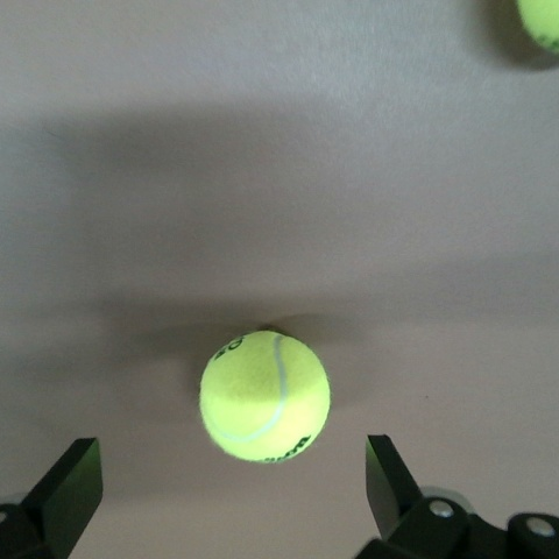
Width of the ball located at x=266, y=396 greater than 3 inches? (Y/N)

N.

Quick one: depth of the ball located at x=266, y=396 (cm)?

20.6 centimeters.

